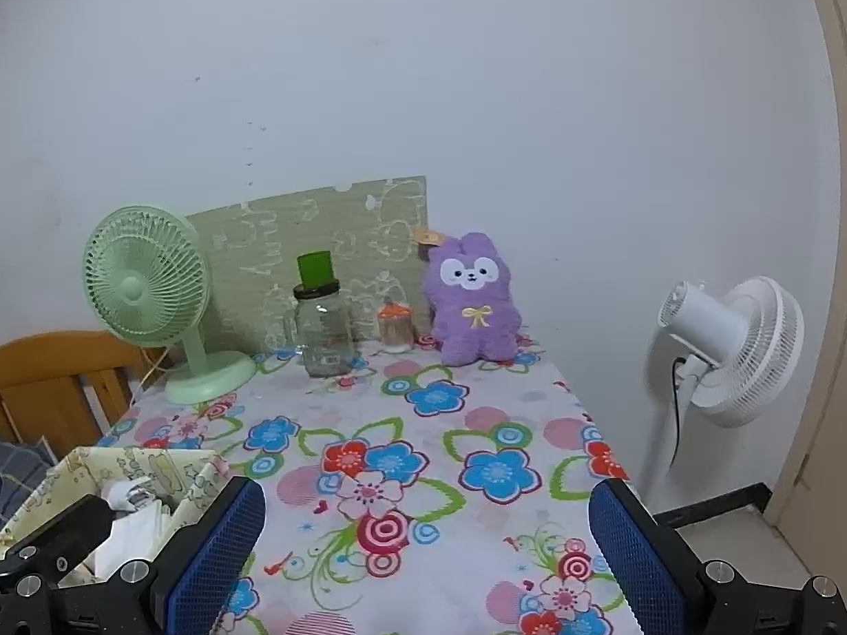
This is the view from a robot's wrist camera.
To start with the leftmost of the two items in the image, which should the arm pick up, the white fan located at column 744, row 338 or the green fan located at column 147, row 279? the green fan
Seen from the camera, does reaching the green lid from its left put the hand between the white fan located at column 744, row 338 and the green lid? no
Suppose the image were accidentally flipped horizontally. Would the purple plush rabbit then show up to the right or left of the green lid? left
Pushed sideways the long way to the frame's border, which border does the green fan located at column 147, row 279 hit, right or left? right
